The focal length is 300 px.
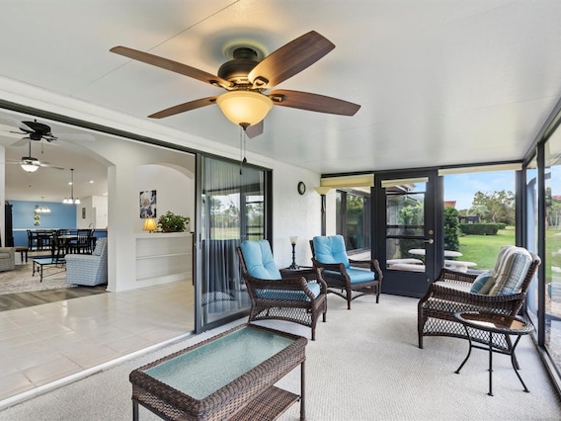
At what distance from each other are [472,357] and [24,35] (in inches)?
159

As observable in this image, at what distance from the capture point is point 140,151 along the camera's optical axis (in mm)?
5610

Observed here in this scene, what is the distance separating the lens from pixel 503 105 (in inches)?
100

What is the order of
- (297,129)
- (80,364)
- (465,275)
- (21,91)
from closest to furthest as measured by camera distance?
(21,91) < (80,364) < (297,129) < (465,275)

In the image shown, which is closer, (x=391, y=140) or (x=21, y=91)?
(x=21, y=91)

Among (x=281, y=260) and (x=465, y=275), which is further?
(x=281, y=260)

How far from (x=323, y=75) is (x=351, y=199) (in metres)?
5.81

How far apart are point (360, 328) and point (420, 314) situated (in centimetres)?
71

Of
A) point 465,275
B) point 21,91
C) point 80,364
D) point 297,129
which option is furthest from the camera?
point 465,275

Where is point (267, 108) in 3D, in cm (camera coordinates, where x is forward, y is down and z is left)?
(170, -58, 8)

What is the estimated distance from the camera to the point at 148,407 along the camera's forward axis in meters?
1.52

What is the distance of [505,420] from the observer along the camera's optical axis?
1.91m

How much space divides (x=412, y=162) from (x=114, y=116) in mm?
4227

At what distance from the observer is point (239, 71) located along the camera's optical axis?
5.24 ft

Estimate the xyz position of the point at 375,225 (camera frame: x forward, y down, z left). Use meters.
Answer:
(5.52, 0.28, -1.72)

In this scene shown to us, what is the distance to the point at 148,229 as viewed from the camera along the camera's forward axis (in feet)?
22.1

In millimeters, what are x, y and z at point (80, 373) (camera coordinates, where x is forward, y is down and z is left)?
(2356, 1293, 1594)

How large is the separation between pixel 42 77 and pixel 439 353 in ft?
12.9

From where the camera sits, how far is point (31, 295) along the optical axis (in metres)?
4.73

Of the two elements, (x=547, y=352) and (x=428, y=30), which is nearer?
(x=428, y=30)

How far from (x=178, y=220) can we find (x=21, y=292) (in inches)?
113

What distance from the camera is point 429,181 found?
5148mm

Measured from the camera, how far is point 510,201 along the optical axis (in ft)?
16.0
